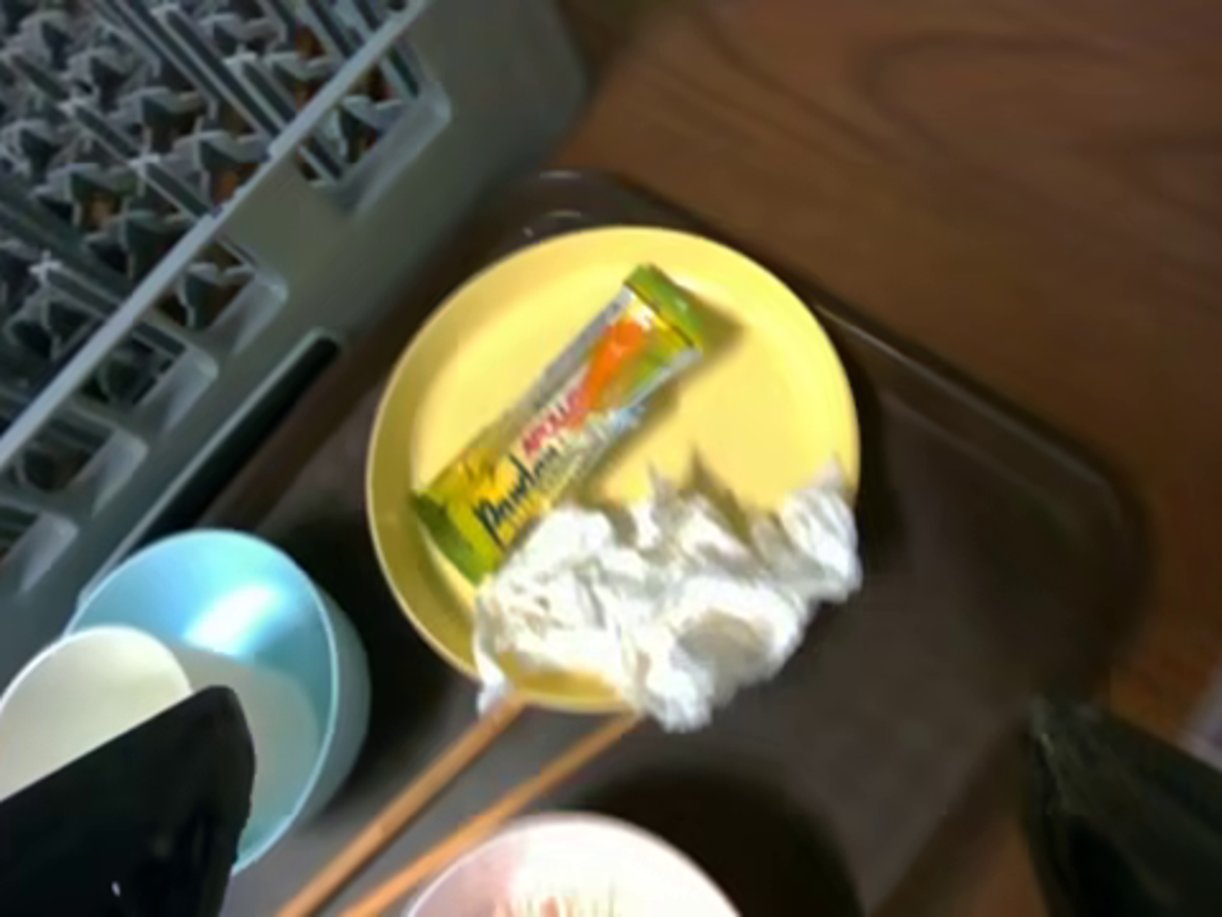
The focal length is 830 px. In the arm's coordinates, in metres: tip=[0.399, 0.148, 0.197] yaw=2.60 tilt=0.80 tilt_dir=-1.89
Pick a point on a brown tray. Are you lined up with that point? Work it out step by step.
Brown tray: at (805, 793)
Going straight down, the gripper lands at: (747, 757)
Gap right in the picture ≈ 0.018 m
Gap up in the picture ≈ -0.011 m
Picture right, in the arm's axes = (cos(yaw), sin(yaw)) = (cos(2.60), sin(2.60)) = (-0.857, 0.516)
Picture up, in the arm's axes = (-sin(yaw), cos(yaw)) = (-0.516, -0.857)
Move = gap right × picture right + gap up × picture up = 0.018 × (-0.857, 0.516) + (-0.011) × (-0.516, -0.857) = (-0.010, 0.019) m
Goal = tip + move = (0.399, 0.148) + (-0.010, 0.019) = (0.389, 0.167) m
Length of the move = √((-0.010)² + 0.019²) = 0.021 m
Lined up (within 0.02 m)? 0.021 ≥ 0.02, so no
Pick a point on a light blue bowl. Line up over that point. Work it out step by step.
Light blue bowl: at (210, 589)
Going straight down, the gripper lands at: (747, 757)
Gap right in the picture ≈ -0.202 m
Gap up in the picture ≈ 0.059 m
Picture right, in the arm's axes = (cos(yaw), sin(yaw)) = (cos(2.60), sin(2.60)) = (-0.857, 0.516)
Picture up, in the arm's axes = (-sin(yaw), cos(yaw)) = (-0.516, -0.857)
Move = gap right × picture right + gap up × picture up = -0.202 × (-0.857, 0.516) + 0.059 × (-0.516, -0.857) = (0.143, -0.155) m
Goal = tip + move = (0.399, 0.148) + (0.143, -0.155) = (0.542, -0.007) m
Length of the move = √(0.143² + (-0.155)²) = 0.211 m
Lined up to begin with (within 0.02 m)? 0.211 ≥ 0.02, so no
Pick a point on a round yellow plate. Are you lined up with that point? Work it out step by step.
Round yellow plate: at (754, 416)
Going straight down, the gripper lands at: (747, 757)
Gap right in the picture ≈ 0.009 m
Gap up in the picture ≈ 0.120 m
Picture right, in the arm's axes = (cos(yaw), sin(yaw)) = (cos(2.60), sin(2.60)) = (-0.857, 0.516)
Picture up, in the arm's axes = (-sin(yaw), cos(yaw)) = (-0.516, -0.857)
Move = gap right × picture right + gap up × picture up = 0.009 × (-0.857, 0.516) + 0.120 × (-0.516, -0.857) = (-0.070, -0.098) m
Goal = tip + move = (0.399, 0.148) + (-0.070, -0.098) = (0.329, 0.050) m
Length of the move = √((-0.070)² + (-0.098)²) = 0.120 m
Lined up (within 0.02 m)? 0.120 ≥ 0.02, so no
